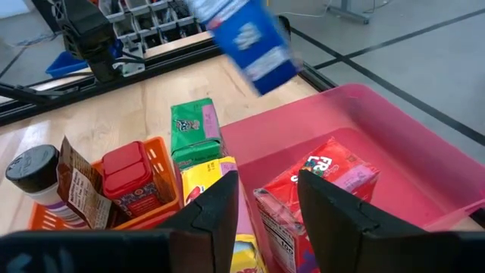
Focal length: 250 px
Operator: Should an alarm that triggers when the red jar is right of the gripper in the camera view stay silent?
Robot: Yes.
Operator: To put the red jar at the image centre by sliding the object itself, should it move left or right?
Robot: Right.
